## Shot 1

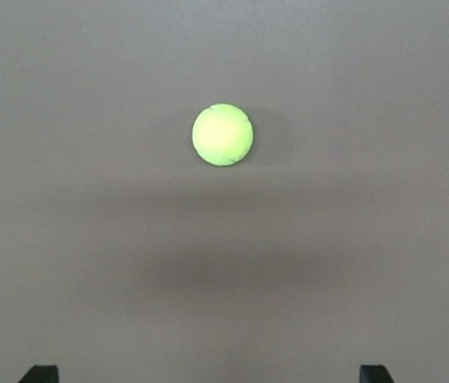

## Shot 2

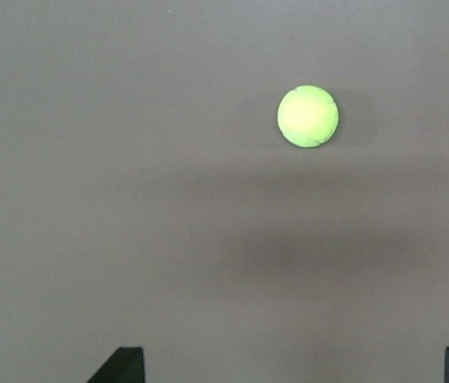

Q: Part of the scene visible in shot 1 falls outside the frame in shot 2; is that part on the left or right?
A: right
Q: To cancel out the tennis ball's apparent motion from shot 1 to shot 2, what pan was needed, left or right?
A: right
